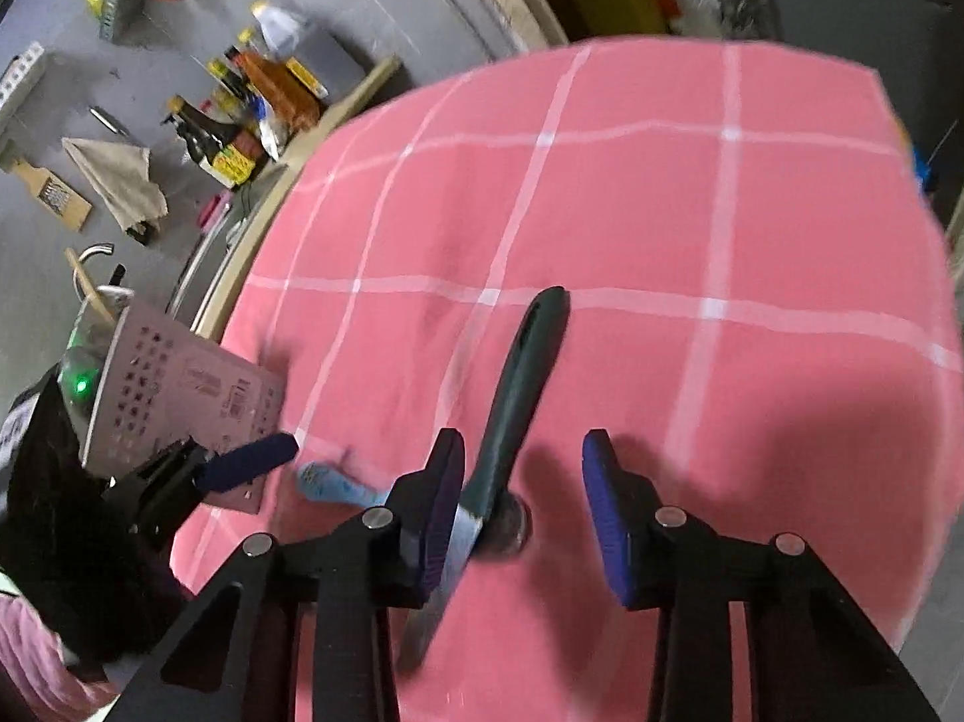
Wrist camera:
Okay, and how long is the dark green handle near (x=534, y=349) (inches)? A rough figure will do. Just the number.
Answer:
4
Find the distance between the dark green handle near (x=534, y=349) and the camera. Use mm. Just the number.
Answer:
161
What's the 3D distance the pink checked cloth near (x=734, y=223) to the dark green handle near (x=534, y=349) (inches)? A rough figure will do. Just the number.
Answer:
4
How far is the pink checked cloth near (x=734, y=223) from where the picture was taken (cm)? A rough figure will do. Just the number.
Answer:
15
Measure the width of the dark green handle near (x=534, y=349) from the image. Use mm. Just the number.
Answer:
17
